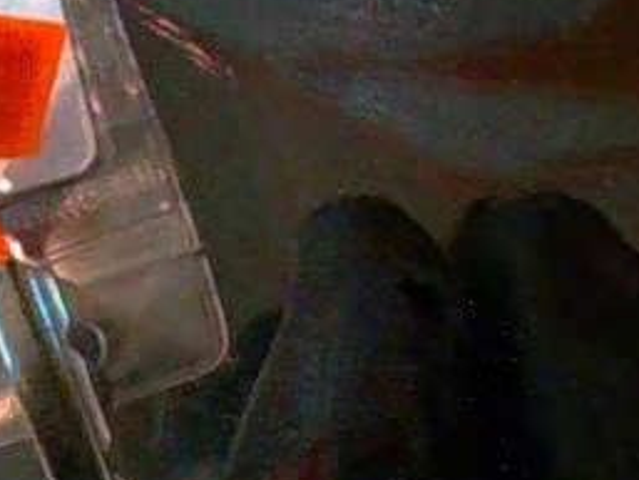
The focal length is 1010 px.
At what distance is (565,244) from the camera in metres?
0.085

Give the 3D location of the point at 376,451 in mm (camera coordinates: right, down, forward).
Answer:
(3, 12, 61)

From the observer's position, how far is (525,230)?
0.090 m

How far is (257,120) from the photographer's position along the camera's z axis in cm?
12.1

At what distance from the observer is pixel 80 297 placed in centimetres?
11.1

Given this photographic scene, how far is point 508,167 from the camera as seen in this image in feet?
0.382

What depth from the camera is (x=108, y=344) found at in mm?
108

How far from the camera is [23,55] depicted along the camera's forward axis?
4.08 inches

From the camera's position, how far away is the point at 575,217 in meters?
0.095

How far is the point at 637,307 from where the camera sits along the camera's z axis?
3.02 inches

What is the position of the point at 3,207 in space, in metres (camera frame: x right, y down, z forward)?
(-0.034, -0.004, 0.112)
